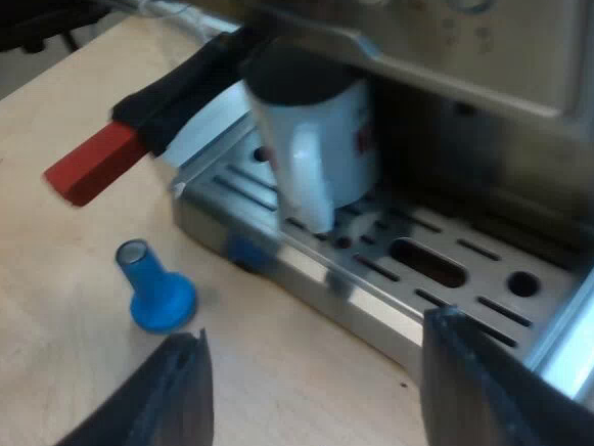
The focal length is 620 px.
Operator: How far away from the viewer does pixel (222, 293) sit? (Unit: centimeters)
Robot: I'd say 48.3 cm.
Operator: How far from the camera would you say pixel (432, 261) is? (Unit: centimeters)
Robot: About 40.5 cm.
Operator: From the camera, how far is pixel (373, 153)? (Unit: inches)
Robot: The depth is 16.9 in.
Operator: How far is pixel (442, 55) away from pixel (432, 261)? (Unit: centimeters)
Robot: I'd say 20.4 cm.
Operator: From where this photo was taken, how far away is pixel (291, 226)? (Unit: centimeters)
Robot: Its depth is about 43.9 cm.
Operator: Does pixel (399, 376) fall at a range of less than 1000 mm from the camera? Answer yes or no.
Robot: yes
